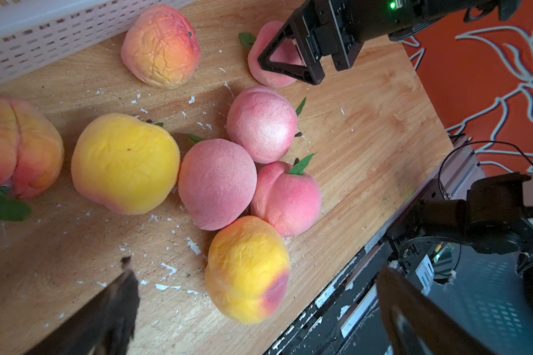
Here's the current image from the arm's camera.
Would a sideways shift to the camera's left take the gripper toward or away from the yellow peach at (127,153)?
=> toward
Where would the yellow peach at (127,153) land, bottom or top, once the image is given a quarter-turn clockwise?
=> top
Moving your eyes upward from the bottom of the picture, which do you hit first: the orange peach at (161,48) or the yellow peach at (127,153)?
=> the yellow peach
When adding a border on one side to centre the white basket at (25,9), which side is left without a border, left or right?
=> right
